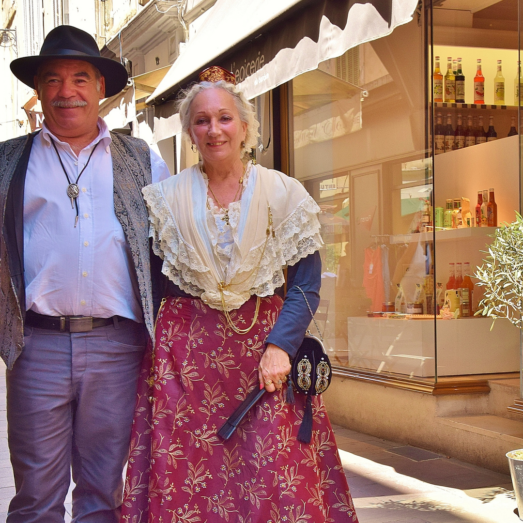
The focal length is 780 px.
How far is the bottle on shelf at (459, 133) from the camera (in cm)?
677.0
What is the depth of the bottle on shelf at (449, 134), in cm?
666.8
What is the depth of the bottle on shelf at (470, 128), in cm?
684.0
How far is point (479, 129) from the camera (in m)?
6.898
